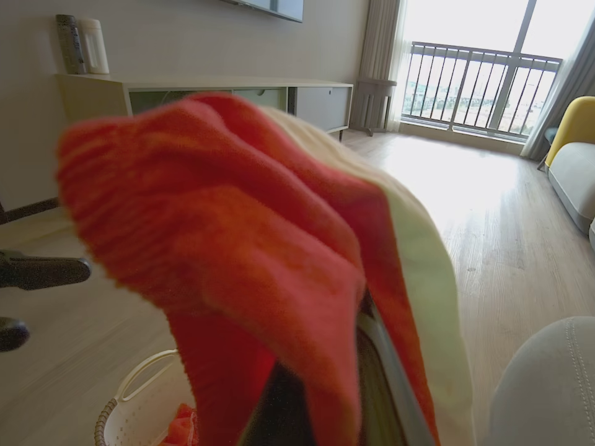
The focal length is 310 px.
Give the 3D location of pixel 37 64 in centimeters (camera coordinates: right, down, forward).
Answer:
(-96.8, -59.5, 122.3)

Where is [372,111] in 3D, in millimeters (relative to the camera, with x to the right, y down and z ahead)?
(869, -1294, 3482)

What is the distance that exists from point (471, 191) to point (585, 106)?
1.205m

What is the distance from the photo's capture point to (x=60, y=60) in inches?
50.30

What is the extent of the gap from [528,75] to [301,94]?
2.902m

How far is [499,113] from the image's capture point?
3324mm

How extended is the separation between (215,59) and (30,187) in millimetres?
1140

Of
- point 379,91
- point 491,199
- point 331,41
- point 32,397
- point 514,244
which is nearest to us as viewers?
point 32,397

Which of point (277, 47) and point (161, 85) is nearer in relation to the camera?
point (161, 85)

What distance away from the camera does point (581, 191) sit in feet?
4.661

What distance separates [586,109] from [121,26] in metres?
2.981

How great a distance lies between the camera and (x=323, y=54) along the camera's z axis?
9.205 feet

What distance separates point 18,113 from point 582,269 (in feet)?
7.499

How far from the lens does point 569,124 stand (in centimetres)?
210.9

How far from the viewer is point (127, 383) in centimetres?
50.0

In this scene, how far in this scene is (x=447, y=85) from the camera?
3.479 m

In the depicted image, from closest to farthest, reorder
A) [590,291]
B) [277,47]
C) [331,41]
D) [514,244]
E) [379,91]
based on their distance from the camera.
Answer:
[590,291] < [514,244] < [277,47] < [331,41] < [379,91]

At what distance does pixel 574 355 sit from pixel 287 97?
1.845 m

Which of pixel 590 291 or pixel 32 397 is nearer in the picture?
pixel 32 397

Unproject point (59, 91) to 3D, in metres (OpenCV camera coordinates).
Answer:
(-0.945, -0.527, 1.313)

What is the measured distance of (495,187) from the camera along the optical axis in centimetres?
197.8

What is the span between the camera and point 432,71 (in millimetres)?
3499

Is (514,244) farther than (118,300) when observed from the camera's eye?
Yes
